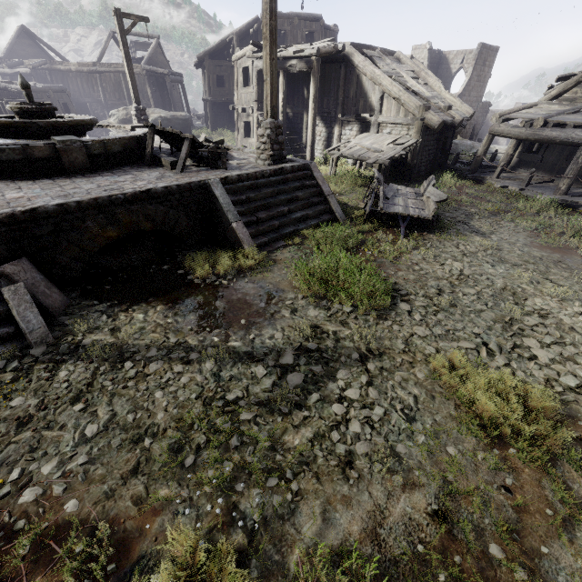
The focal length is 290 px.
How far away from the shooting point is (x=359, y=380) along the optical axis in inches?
165

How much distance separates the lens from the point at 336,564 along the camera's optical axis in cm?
255

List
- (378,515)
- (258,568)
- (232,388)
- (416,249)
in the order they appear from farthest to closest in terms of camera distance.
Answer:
(416,249)
(232,388)
(378,515)
(258,568)

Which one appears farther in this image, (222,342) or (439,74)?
(439,74)

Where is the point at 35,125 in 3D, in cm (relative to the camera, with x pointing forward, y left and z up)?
(780, 686, 445)

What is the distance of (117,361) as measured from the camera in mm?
4324

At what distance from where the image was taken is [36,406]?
3.69m

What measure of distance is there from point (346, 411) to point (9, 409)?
167 inches

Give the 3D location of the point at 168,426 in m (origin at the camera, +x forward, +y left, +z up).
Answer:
(3.52, 1.48, -1.64)

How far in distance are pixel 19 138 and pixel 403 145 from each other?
1406 cm

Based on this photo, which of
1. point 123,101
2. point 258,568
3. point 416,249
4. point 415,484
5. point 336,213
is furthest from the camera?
point 123,101

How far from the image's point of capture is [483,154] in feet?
48.6

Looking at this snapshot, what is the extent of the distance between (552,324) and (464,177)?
1307cm

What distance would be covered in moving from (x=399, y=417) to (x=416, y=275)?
13.0 feet

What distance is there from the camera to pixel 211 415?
144 inches

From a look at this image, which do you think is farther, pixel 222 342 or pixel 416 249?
pixel 416 249

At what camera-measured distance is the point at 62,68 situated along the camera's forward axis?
28266 millimetres

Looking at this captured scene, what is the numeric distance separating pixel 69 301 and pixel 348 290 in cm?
536

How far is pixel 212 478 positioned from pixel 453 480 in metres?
2.55

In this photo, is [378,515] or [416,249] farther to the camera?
[416,249]

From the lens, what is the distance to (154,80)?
30.1m

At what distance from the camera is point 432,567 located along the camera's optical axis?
8.29ft

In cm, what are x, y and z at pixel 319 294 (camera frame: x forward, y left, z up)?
(586, -58, -6)
